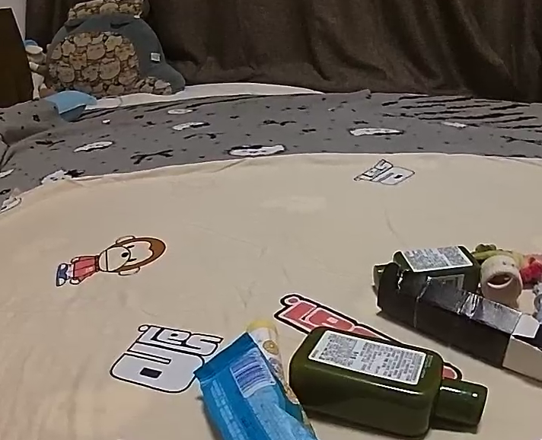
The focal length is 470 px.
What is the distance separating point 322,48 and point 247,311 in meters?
1.44

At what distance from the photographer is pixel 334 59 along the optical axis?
63.06 inches

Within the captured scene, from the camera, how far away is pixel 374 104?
1.14 m

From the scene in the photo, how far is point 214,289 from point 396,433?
0.682ft

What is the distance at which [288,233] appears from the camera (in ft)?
1.56

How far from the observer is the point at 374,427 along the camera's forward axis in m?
0.23

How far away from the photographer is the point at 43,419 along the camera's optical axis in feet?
0.84

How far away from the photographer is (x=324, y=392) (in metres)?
0.23

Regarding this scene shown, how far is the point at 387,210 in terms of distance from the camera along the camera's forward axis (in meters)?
0.51

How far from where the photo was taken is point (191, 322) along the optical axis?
341 mm

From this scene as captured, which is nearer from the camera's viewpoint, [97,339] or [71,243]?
[97,339]

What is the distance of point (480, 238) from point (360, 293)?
0.531 ft

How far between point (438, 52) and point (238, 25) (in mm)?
727

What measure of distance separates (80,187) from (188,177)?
17.8cm

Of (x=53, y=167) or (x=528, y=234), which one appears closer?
(x=528, y=234)

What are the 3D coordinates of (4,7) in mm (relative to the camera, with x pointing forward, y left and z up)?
(1513, 1073, 888)

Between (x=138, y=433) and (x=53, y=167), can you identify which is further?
(x=53, y=167)

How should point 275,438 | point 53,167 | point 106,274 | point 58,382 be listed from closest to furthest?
point 275,438, point 58,382, point 106,274, point 53,167

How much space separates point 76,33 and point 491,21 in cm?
152.5

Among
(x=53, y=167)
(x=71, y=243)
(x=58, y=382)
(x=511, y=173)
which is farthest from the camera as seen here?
(x=53, y=167)

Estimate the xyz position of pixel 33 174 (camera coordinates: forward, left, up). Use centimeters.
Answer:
(83.8, 46.5, 10.7)

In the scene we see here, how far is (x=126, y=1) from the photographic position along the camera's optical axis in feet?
5.45

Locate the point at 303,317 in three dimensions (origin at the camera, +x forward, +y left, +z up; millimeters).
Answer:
(331, -23, -70)
